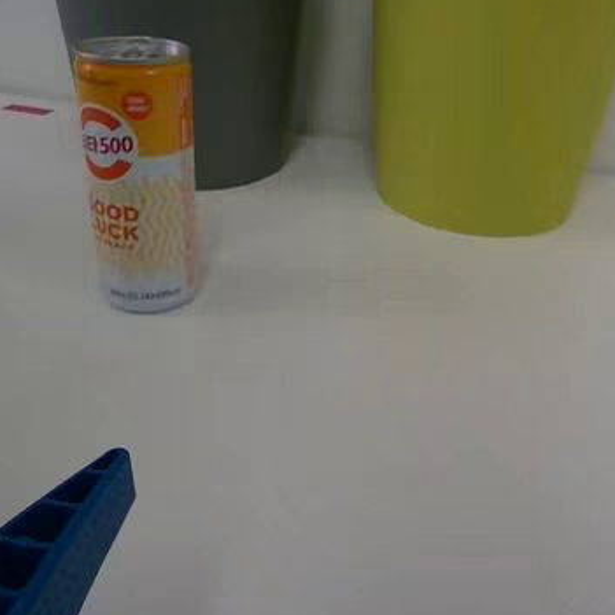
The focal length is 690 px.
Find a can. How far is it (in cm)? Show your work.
Pixel: (137, 146)
Endpoints: (132, 36), (139, 310)
Span in the image = √((139 − 132)² + (310 − 36)²) = 274 px
True span ≈ 13.8 cm
Distance = focal length × true span ÷ span in the image = 690 × 13.8 ÷ 274 = 34.8 cm
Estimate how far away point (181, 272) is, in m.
0.361
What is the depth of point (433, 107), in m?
0.453
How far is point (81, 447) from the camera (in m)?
0.277
